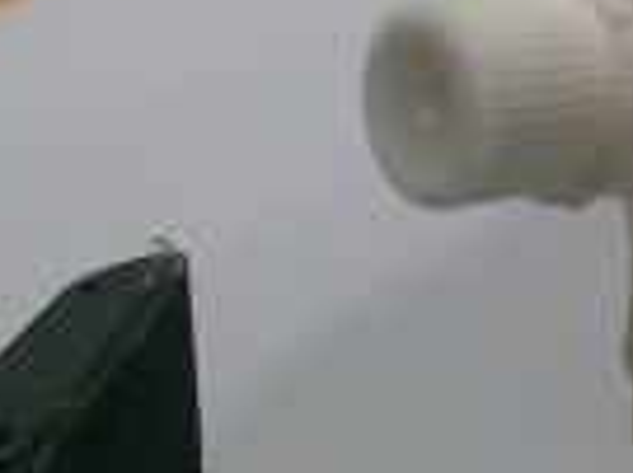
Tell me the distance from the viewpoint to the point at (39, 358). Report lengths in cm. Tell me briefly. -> Estimated at 8.6cm.
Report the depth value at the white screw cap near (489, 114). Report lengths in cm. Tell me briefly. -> Close to 8.7cm.
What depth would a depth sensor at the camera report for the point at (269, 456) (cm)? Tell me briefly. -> 24.1cm.
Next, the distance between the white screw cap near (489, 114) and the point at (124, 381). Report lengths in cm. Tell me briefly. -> About 3.8cm.
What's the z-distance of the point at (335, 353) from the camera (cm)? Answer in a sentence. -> It's 26.0cm away.
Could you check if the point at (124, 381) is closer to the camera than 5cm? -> no
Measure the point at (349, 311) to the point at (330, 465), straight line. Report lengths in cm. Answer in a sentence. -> It's about 4.7cm.
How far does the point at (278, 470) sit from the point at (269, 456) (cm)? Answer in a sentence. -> The distance is about 0.5cm.
